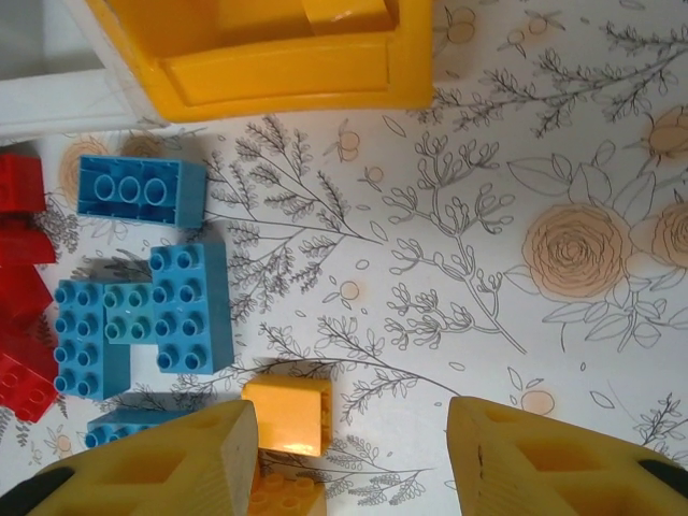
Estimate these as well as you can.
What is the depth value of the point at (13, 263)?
I'd estimate 231 mm.
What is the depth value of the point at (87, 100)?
I'd estimate 188 mm.
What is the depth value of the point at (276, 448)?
I'd estimate 196 mm.
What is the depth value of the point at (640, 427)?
I'd estimate 165 mm.
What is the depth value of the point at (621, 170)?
I'd estimate 163 mm.
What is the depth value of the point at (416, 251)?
I'd estimate 188 mm.
